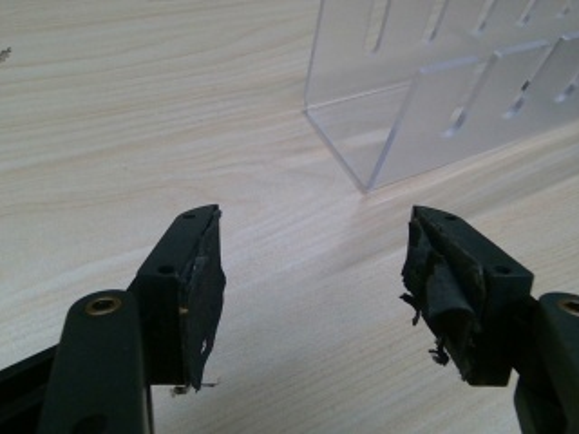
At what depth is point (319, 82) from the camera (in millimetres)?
221

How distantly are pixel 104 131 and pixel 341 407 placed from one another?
6.85 inches

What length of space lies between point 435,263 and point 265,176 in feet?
0.399

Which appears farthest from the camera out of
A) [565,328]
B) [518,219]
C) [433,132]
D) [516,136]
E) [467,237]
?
[516,136]

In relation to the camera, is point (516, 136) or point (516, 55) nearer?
point (516, 55)

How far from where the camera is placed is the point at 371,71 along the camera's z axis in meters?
0.234

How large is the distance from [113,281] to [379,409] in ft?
0.371

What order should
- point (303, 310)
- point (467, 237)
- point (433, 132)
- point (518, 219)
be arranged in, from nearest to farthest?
point (467, 237) < point (303, 310) < point (433, 132) < point (518, 219)

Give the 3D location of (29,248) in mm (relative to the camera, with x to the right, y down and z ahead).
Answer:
(-108, 13, 161)

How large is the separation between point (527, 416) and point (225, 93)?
8.36 inches

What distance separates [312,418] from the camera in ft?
0.447

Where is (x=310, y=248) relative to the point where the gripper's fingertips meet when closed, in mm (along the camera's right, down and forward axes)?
(2, 7, 63)

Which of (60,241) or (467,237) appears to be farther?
(60,241)

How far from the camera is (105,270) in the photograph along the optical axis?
159 millimetres

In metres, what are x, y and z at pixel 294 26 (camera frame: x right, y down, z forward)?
(0.003, -0.138, 0.284)

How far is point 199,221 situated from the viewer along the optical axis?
91mm

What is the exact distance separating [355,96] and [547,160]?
4.65 inches

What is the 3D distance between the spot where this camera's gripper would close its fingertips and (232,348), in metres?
0.061

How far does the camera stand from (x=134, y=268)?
0.161 m

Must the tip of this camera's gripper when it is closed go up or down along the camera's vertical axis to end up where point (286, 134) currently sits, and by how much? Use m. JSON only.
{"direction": "up", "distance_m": 0.053}

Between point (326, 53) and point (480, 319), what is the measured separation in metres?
0.172

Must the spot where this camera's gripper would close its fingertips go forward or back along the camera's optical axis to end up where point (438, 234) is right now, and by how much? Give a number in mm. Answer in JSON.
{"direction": "back", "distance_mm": 24}

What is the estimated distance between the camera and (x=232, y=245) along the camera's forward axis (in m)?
0.172

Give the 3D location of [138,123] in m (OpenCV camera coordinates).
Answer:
(-0.082, -0.050, 0.210)

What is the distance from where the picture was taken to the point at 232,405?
136mm

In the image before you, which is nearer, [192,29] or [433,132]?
[433,132]

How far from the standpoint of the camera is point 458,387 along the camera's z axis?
14.8cm
